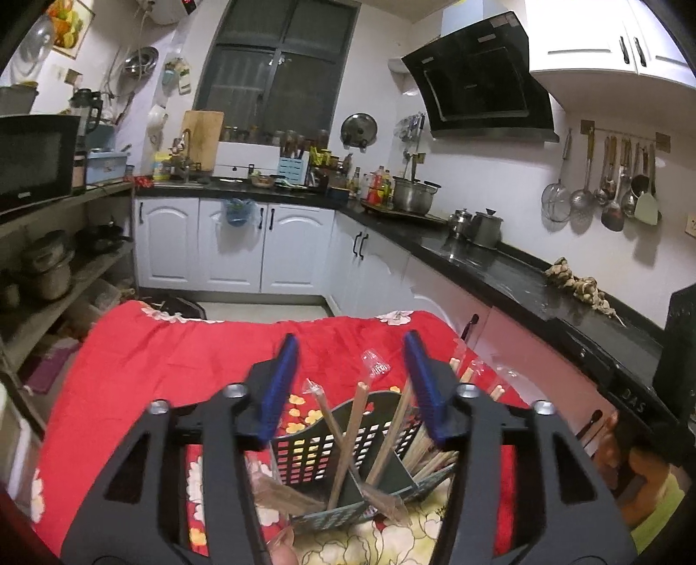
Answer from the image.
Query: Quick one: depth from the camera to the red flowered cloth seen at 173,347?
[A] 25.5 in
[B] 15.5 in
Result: [B] 15.5 in
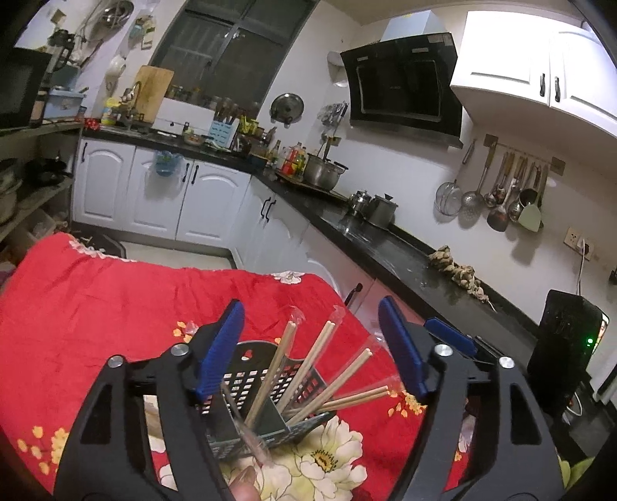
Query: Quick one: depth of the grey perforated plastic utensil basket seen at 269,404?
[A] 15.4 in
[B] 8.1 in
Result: [B] 8.1 in
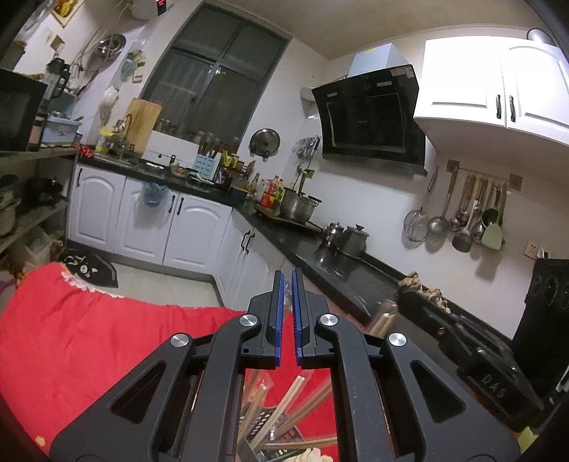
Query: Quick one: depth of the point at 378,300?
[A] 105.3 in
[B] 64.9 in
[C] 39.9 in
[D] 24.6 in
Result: [D] 24.6 in
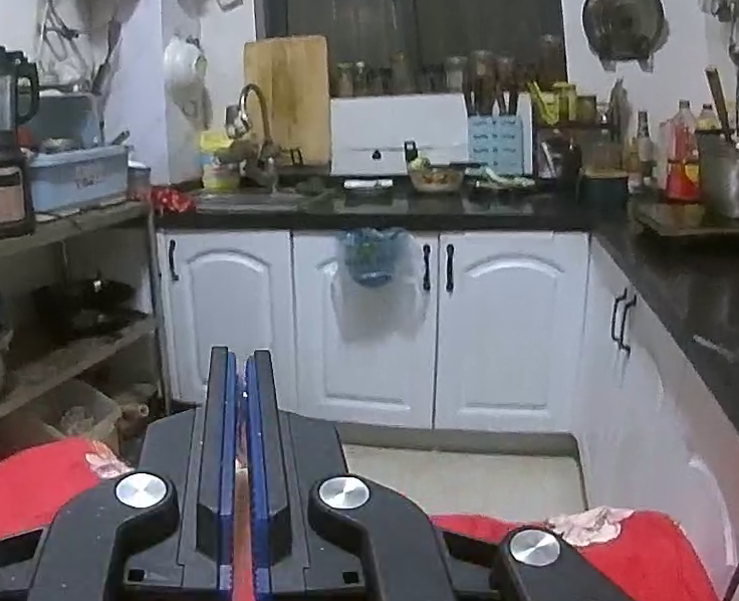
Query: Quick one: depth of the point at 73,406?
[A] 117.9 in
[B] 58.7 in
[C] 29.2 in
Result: [B] 58.7 in
